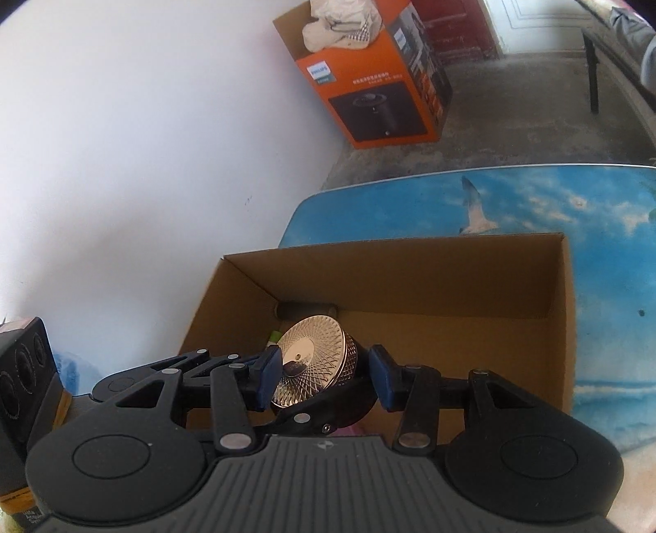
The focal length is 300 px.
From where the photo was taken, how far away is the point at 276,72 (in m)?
1.020

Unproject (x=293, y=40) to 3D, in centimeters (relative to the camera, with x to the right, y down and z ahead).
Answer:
(-12.6, -93.1, 92.0)

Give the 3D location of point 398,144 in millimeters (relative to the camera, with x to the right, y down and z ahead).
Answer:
(313, -584, 1204)

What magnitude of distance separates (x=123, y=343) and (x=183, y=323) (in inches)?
7.86

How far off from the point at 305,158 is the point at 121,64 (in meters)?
0.813

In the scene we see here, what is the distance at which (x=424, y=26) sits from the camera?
47.06 inches

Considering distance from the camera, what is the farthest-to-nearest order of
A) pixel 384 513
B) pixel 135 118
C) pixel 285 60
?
pixel 285 60, pixel 135 118, pixel 384 513

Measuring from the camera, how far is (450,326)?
0.831ft

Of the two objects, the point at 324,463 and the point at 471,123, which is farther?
the point at 471,123

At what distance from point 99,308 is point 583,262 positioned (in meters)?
0.918

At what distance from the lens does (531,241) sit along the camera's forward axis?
0.146 metres

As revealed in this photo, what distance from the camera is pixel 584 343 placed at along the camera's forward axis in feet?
0.581

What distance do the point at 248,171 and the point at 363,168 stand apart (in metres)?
0.509

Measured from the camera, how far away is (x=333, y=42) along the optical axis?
2.785 ft

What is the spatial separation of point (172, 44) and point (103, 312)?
0.838 m

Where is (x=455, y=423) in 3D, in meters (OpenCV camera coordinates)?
(0.096, 0.106, 0.195)

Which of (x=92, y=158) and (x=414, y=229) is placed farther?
(x=92, y=158)

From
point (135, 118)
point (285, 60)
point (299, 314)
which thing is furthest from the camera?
point (285, 60)

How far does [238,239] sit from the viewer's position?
3.204 ft

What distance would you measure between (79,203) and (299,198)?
816mm

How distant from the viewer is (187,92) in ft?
2.471

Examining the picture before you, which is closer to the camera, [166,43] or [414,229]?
[414,229]

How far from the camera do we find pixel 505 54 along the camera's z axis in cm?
112.8
